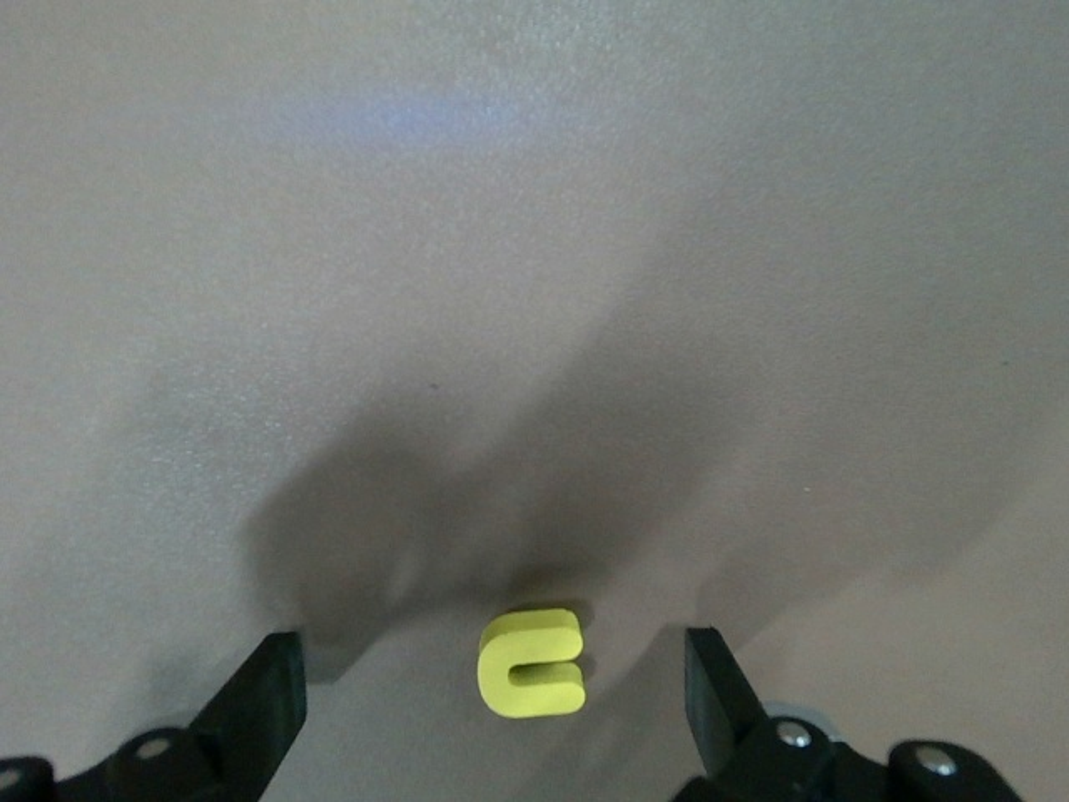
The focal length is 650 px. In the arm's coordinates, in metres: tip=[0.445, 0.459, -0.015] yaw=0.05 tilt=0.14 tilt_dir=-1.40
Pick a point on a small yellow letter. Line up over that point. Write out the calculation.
Small yellow letter: pixel (528, 680)
Spot straight below the gripper: (495, 639)
Gap right in the picture ≈ 0.008 m
Gap up in the picture ≈ 0.001 m
Picture right, in the arm's axes = (cos(yaw), sin(yaw)) = (cos(0.05), sin(0.05)) = (0.999, 0.050)
Picture up, in the arm's axes = (-sin(yaw), cos(yaw)) = (-0.050, 0.999)
Move = gap right × picture right + gap up × picture up = 0.008 × (0.999, 0.050) + 0.001 × (-0.050, 0.999) = (0.008, 0.001) m
Goal = tip + move = (0.445, 0.459) + (0.008, 0.001) = (0.453, 0.460) m
Length of the move = √(0.008² + 0.001²) = 0.008 m
Lined up already (within 0.02 m)? 0.008 < 0.02, so yes
